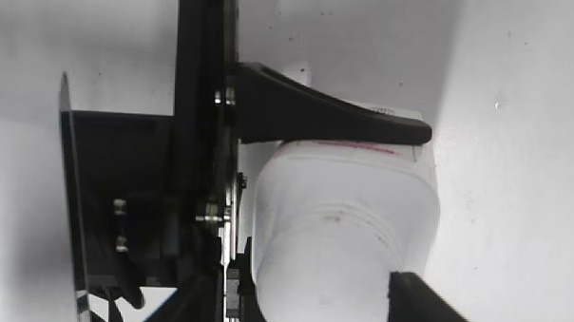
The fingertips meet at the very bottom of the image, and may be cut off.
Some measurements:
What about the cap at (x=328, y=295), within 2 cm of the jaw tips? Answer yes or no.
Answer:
yes
